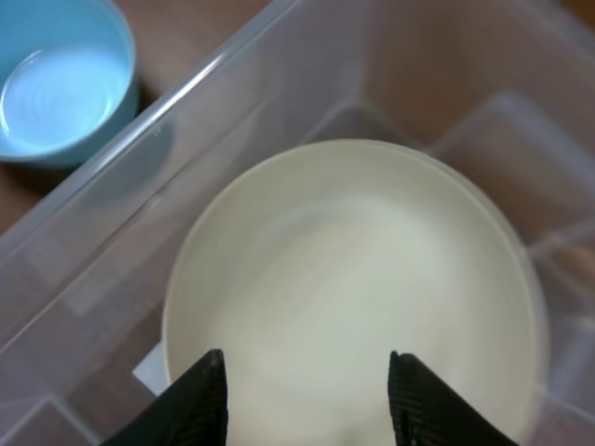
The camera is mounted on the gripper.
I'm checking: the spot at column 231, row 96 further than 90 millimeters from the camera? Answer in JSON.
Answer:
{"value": true}
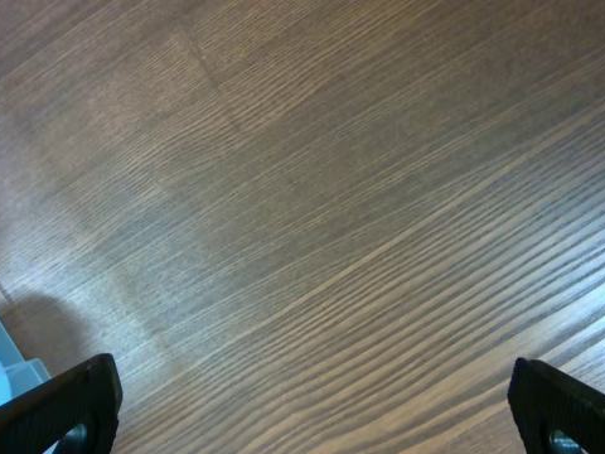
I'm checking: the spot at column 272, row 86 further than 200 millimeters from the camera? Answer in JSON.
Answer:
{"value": true}
